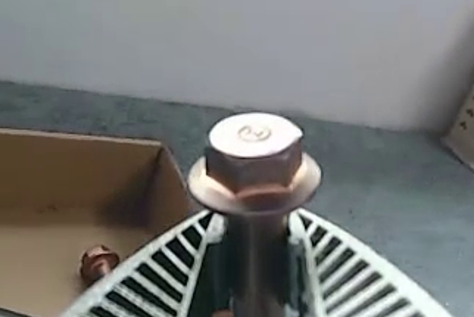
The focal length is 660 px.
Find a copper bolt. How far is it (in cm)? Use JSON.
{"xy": [99, 260], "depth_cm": 33.7}
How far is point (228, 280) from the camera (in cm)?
12.1
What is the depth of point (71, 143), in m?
0.364
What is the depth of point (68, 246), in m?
0.361
